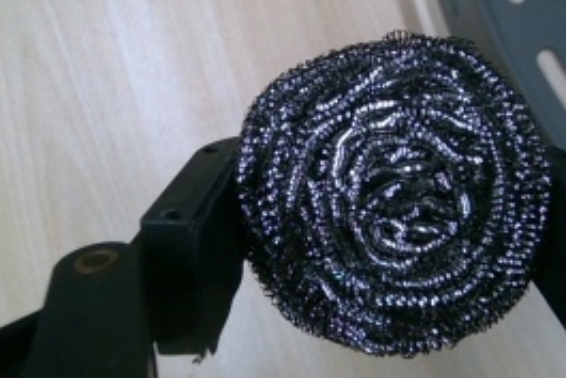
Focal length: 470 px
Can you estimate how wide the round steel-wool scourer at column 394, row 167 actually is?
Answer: 4.6cm.
